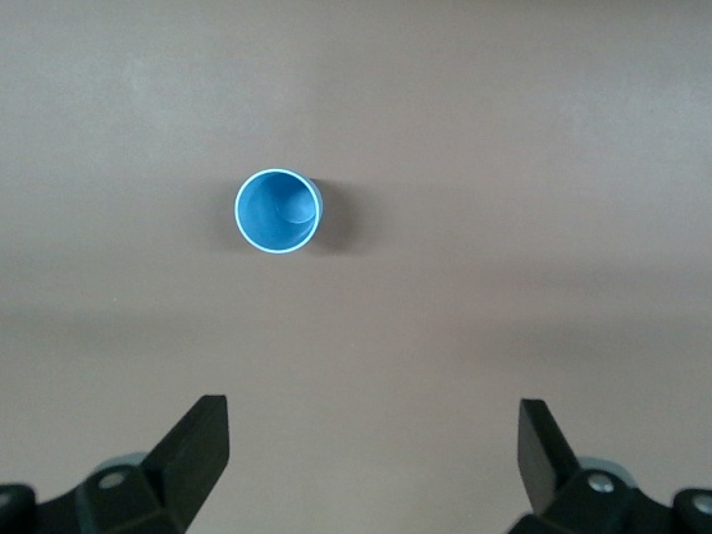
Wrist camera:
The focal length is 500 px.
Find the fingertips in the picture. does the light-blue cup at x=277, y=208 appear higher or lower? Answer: higher
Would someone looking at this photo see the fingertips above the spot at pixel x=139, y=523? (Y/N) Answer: Y
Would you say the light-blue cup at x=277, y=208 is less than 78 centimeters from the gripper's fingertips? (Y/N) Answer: Y
